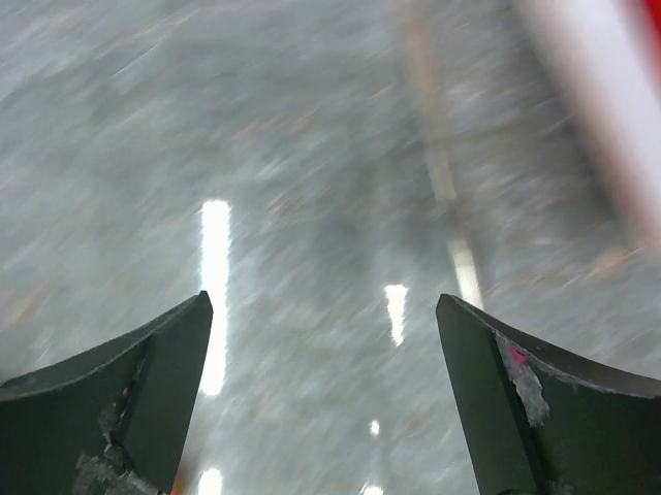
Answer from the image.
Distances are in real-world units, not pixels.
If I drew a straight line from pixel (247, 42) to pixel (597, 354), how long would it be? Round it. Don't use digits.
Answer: twenty-seven centimetres
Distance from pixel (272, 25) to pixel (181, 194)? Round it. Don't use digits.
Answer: eleven centimetres
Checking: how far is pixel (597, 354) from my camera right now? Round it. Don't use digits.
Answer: twenty-four centimetres
